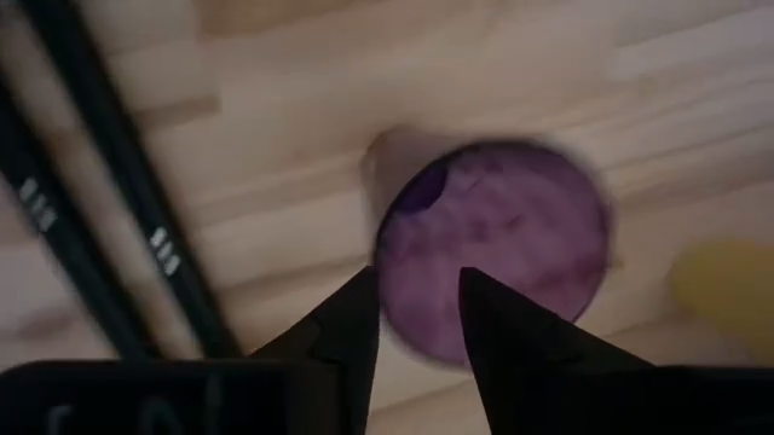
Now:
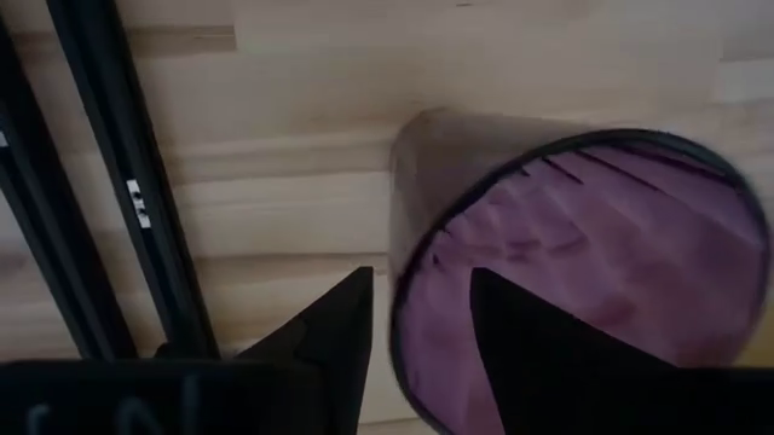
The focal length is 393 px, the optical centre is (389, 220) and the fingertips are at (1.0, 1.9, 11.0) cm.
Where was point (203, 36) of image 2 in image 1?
[193, 106]
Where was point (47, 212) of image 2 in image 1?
[89, 274]
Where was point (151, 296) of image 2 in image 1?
[185, 328]
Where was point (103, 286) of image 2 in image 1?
[143, 328]
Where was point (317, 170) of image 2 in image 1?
[304, 198]
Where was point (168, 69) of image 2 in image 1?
[169, 138]
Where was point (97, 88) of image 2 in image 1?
[117, 166]
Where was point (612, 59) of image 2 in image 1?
[525, 64]
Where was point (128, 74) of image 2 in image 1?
[139, 148]
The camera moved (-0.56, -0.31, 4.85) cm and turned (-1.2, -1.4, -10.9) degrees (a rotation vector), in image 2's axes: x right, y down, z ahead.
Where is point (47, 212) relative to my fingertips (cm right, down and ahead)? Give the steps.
Match in image 1: (89, 274)
Lens distortion: small
Corrected for the turn = (89, 274) rotated by (1.2, 1.4, 10.9) degrees = (100, 209)
Parallax in x = 100 - 47 = 53 px
Pixels from centre = 100 - 389 = -289 px
Depth = (focal length * move right - pixels from centre * move ahead) / parallax = (393 * (-0.56) - (-289) * 4.85) / 53 = (-220.08 - (-1401.65)) / 53 = 1181.57 / 53 = 22.3 cm
Right of the camera ≈ -19.7 cm
Down from the camera ≈ -0.5 cm
From the fingertips = (right, down, depth) - fingertips = (-19.7, -0.5, 22.3) - (1.0, 1.9, 11.0) = (-20.7, -2.4, 11.3) cm
Between the fingers? no
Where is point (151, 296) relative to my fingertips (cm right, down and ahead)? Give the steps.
Match in image 1: (185, 328)
Lens distortion: small
Corrected for the turn = (185, 328) rotated by (1.2, 1.4, 10.9) degrees = (182, 279)
Parallax in x = 182 - 151 = 31 px
Pixels from centre = 182 - 389 = -207 px
Depth = (focal length * move right - pixels from centre * move ahead) / parallax = (393 * (-0.56) - (-207) * 4.85) / 31 = (-220.08 - (-1003.95)) / 31 = 783.87 / 31 = 25.3 cm
Right of the camera = (x - centre x) * depth / focal length = (151 - 389) * 25.3 / 393 = -15.3 cm
Down from the camera = (y - centre y) * depth / focal length = (296 - 220) * 25.3 / 393 = 4.9 cm
From the fingertips = (right, down, depth) - fingertips = (-15.3, 4.9, 25.3) - (1.0, 1.9, 11.0) = (-16.3, 3.0, 14.3) cm
Between the fingers? no
